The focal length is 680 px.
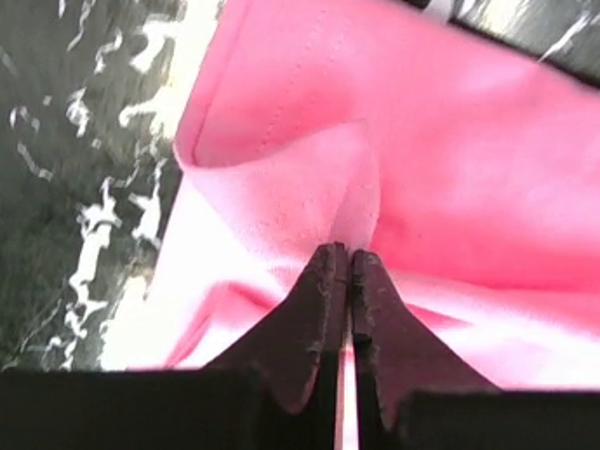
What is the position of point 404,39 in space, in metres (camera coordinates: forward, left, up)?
(0.168, -0.027, 0.047)

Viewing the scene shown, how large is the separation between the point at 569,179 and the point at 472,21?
5.1 cm

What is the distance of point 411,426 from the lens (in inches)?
1.30

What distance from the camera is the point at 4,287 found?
23.6cm

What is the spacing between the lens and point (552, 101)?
17.1 centimetres

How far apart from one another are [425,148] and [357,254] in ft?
0.176

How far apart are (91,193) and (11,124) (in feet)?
0.097

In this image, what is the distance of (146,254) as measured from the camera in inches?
8.67

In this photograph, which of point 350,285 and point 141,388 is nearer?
point 141,388

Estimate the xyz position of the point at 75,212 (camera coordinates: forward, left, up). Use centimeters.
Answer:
(21.5, 6.8, 0.4)

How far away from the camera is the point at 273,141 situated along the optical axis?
0.182 meters

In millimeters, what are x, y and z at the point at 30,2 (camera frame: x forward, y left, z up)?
(179, 70, 58)

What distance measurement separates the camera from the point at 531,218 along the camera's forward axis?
0.604 feet

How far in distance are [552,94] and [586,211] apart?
3.5 cm

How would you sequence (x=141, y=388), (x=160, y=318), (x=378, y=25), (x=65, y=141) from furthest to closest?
(x=160, y=318)
(x=65, y=141)
(x=378, y=25)
(x=141, y=388)

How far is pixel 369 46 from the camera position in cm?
16.9

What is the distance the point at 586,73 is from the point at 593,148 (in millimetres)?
20

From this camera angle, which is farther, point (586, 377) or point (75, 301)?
point (75, 301)

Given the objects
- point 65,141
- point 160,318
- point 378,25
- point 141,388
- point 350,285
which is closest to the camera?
point 141,388

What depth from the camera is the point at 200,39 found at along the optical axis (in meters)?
0.178

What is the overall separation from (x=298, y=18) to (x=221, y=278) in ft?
0.280

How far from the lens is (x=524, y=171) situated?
17.9 centimetres

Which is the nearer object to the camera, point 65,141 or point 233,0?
point 233,0
